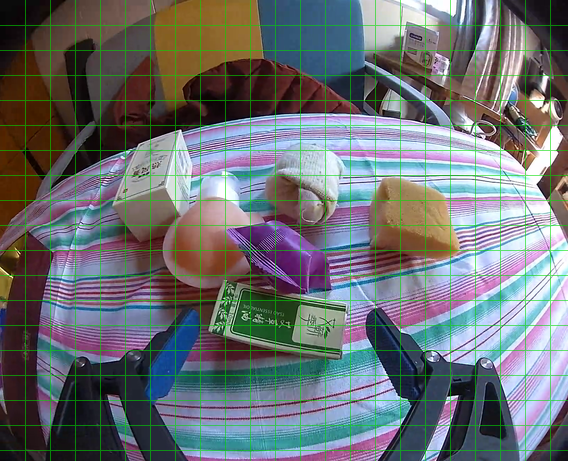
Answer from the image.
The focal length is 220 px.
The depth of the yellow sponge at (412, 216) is 13.5 cm.
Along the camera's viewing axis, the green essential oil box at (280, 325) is 10.6 cm out.
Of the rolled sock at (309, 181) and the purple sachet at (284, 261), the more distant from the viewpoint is the rolled sock.
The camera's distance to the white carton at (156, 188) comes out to 13.3 cm.
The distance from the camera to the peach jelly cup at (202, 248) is 12.7 cm.
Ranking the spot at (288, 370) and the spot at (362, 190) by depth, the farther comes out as the spot at (362, 190).
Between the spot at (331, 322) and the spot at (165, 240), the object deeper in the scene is the spot at (165, 240).
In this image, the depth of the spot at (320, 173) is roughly 15.1 cm.
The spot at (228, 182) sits 16.0 cm from the camera.
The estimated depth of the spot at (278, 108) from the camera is 37.2 cm.
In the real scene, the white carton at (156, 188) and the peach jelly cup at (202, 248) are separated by 6.0 cm, point to point.
